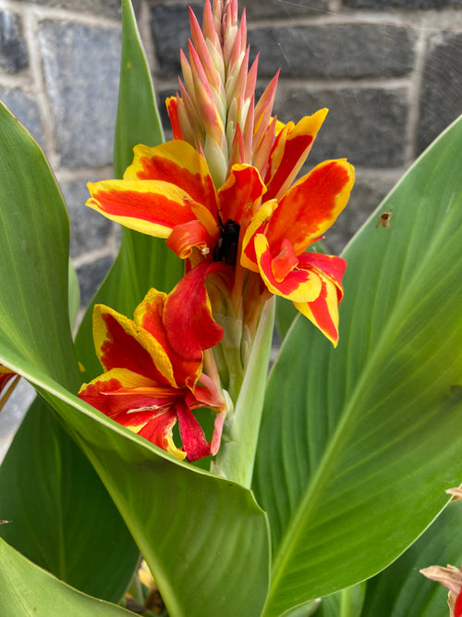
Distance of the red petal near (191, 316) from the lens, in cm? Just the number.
48.9
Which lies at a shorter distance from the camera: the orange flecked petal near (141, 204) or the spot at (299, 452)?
orange flecked petal near (141, 204)
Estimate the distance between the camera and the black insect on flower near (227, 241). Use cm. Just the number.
52.1
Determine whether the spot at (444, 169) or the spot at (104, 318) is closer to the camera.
spot at (104, 318)
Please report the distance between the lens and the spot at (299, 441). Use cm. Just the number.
74.6
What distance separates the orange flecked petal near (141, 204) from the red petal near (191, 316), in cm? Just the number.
7.8
